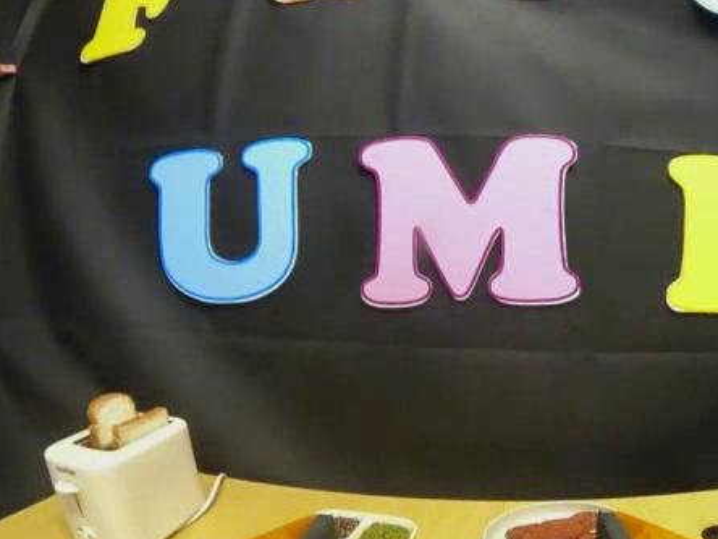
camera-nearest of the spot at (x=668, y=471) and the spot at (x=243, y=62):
The spot at (x=668, y=471).
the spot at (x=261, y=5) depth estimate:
93.5 centimeters.
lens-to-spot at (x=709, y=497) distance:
58.1 centimeters.
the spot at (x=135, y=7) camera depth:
101.6 centimeters.
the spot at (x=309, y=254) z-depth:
87.3 centimeters.
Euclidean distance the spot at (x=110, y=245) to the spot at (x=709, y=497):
115.6 centimeters.
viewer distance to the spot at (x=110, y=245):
97.0 centimeters.
